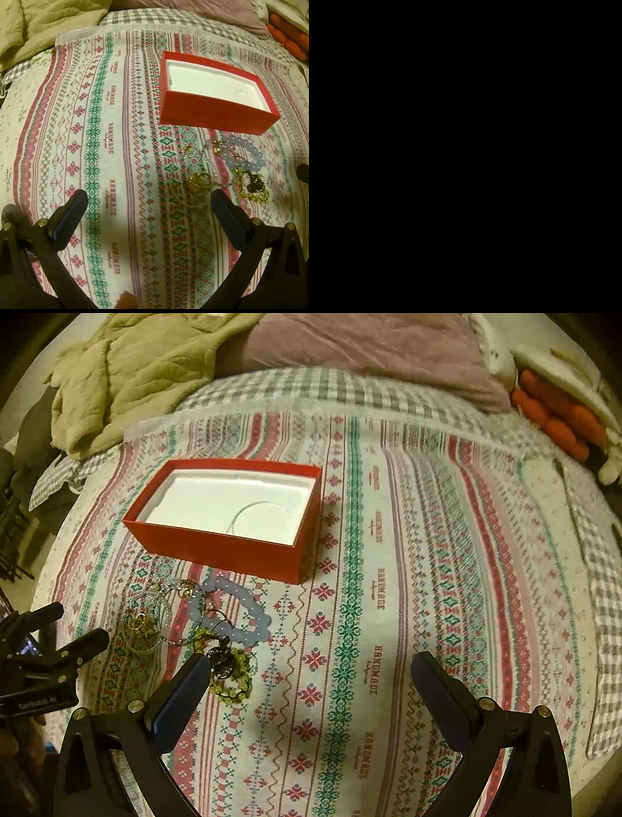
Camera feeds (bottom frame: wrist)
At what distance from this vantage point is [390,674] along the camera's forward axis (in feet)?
0.570

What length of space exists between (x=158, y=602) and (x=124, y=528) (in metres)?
0.139

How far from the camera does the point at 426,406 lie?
1.014ft

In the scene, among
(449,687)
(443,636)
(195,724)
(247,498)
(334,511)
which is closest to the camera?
(449,687)

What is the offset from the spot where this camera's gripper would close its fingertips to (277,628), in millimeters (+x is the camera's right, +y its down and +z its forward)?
(-30, -1, 65)

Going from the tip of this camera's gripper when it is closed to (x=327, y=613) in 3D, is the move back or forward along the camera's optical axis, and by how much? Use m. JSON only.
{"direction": "forward", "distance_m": 0.067}

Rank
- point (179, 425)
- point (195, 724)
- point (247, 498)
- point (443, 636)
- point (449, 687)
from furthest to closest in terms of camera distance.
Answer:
point (179, 425) > point (247, 498) > point (443, 636) > point (195, 724) > point (449, 687)

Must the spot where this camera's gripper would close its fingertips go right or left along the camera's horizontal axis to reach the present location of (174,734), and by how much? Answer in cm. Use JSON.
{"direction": "left", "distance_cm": 5.1}

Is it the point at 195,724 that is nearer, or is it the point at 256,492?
the point at 195,724

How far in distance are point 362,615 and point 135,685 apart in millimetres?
220

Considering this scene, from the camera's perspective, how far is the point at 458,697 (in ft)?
0.222

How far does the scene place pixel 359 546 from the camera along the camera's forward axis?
22.7 cm

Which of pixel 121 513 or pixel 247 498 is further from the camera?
pixel 121 513

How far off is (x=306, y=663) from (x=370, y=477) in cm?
22.0

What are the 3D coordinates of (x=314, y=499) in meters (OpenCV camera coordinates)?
(0.001, -0.071, 0.188)

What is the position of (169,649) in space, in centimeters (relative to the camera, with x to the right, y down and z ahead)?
(-12.9, 5.7, 18.4)

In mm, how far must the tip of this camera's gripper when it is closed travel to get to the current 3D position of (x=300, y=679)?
61

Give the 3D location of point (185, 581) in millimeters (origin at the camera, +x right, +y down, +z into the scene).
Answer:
(-122, -4, 209)

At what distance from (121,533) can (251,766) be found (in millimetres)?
303

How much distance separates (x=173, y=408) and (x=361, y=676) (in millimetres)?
547

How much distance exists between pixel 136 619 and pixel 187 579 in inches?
2.81

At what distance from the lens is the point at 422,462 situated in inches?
10.73

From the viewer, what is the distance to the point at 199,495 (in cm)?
21.1

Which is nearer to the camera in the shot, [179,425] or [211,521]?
[211,521]

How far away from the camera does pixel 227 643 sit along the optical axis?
0.188m

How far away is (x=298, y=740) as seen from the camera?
0.502 feet

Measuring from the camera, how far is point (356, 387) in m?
0.319
